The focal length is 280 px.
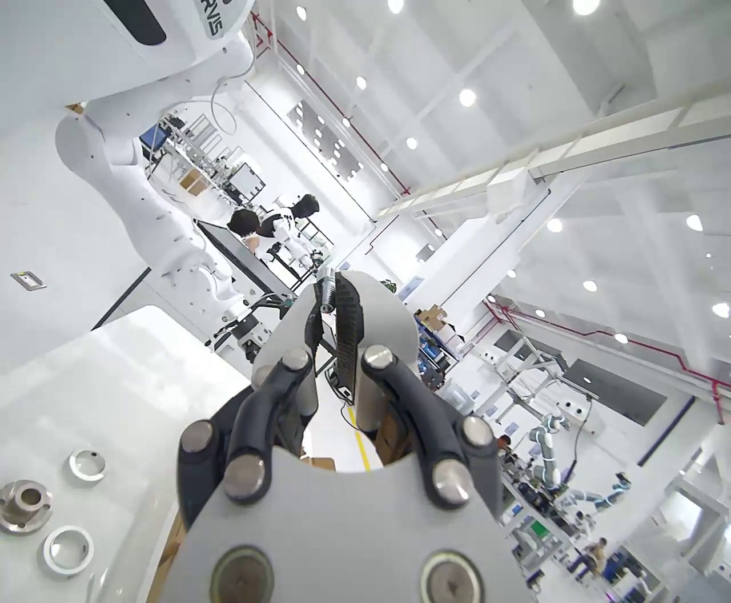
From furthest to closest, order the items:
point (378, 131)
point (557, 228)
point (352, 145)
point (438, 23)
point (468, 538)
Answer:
1. point (352, 145)
2. point (378, 131)
3. point (557, 228)
4. point (438, 23)
5. point (468, 538)

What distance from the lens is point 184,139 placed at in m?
5.238

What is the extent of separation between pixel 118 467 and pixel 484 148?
534.5 centimetres

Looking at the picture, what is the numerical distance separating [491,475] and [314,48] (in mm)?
7251

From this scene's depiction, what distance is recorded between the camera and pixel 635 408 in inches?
189.33

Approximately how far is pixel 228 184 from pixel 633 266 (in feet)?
23.936

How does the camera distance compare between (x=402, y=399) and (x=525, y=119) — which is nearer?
(x=402, y=399)

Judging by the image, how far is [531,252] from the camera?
5.288m

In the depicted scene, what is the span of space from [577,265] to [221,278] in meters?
5.841

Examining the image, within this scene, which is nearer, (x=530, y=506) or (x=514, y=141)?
(x=530, y=506)

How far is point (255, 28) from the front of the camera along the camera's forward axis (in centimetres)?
589.9

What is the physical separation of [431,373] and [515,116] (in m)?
3.965

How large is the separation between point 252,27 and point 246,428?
28.237 ft

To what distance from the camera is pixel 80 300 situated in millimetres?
1718

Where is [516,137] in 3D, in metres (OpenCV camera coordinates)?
(2.297, -2.184, 3.763)

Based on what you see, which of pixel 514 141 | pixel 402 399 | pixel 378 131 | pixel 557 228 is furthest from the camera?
pixel 378 131

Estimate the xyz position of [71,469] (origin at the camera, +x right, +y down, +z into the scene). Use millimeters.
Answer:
(-341, 215, 306)

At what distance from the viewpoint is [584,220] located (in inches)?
153.98

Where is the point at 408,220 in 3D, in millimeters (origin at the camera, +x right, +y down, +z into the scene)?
(1456, -1950, 7597)

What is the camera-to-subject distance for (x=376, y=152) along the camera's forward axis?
688.0 centimetres

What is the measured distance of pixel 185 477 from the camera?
6.1 centimetres

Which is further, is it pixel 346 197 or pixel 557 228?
pixel 346 197

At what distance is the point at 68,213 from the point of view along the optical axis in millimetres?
2269
